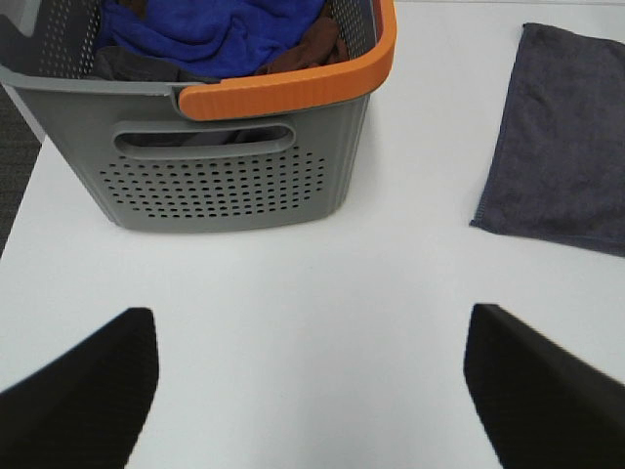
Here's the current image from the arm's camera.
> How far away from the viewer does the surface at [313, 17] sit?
0.519 m
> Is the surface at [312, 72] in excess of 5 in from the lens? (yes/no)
yes
